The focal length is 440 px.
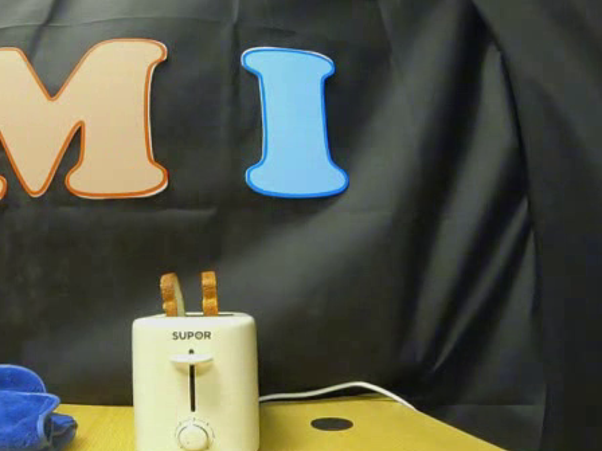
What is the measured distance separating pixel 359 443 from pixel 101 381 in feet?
1.344

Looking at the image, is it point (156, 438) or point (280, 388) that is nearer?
point (156, 438)

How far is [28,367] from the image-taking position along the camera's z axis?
21.35 inches

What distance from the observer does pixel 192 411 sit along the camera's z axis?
14.16 inches

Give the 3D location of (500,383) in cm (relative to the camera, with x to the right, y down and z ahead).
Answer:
(34.8, 27.7, 62.5)

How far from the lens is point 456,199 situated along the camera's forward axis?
0.698 metres

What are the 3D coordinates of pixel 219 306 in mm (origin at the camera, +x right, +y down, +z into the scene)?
(-122, 139, 628)

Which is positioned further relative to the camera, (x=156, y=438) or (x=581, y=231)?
(x=581, y=231)

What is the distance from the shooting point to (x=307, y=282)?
2.121 ft

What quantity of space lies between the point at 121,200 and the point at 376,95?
48.9cm

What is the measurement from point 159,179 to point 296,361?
1.263ft

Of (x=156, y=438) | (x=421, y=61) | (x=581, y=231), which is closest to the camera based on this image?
(x=156, y=438)

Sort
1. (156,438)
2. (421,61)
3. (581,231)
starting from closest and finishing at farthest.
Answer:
1. (156,438)
2. (581,231)
3. (421,61)

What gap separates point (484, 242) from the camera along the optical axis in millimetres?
671

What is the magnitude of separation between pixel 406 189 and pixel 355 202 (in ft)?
0.293

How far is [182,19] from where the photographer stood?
0.689 metres

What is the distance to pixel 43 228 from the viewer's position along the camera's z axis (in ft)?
1.868

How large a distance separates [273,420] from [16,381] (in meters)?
0.368

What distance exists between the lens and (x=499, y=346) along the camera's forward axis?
2.096 feet

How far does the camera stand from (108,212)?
0.603 m

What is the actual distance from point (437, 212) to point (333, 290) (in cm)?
23.1

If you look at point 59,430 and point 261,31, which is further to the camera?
point 261,31

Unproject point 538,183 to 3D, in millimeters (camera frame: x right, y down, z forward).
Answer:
(405, -97, 656)
